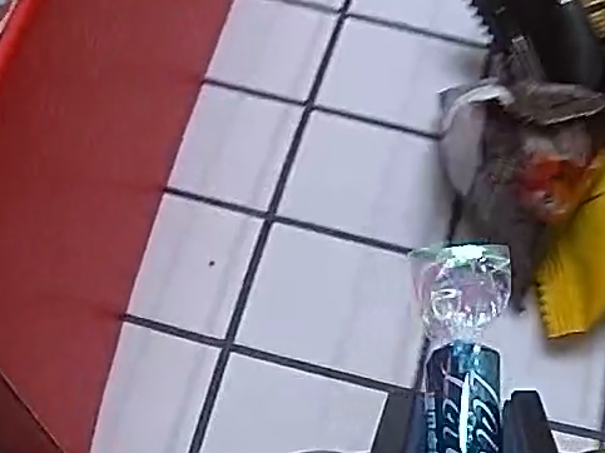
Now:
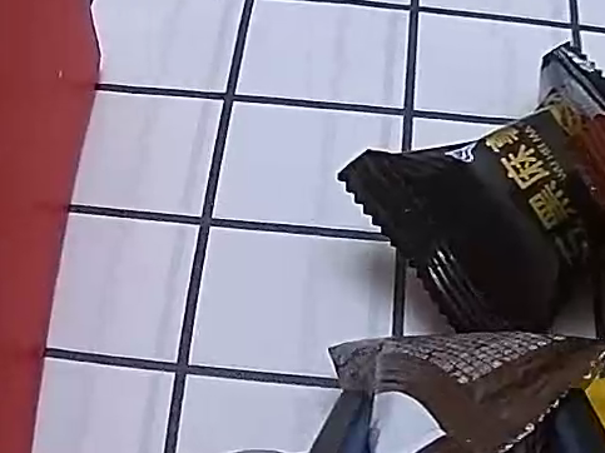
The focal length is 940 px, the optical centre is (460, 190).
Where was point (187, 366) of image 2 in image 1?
[313, 105]
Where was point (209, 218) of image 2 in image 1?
[347, 11]
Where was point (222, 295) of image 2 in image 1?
[349, 58]
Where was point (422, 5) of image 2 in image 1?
out of view
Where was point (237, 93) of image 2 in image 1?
out of view
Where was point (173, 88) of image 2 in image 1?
out of view
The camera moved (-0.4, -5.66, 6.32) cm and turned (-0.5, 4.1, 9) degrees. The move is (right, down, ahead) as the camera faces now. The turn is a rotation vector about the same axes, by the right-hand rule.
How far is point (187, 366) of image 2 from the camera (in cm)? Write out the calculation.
Match in image 1: (313, 105)
Lens distortion: too large to triangulate
Depth by eye ≈ 19.6 cm
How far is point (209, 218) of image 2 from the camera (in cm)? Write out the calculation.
Match in image 1: (347, 11)
Lens distortion: too large to triangulate
Depth by eye ≈ 21.7 cm
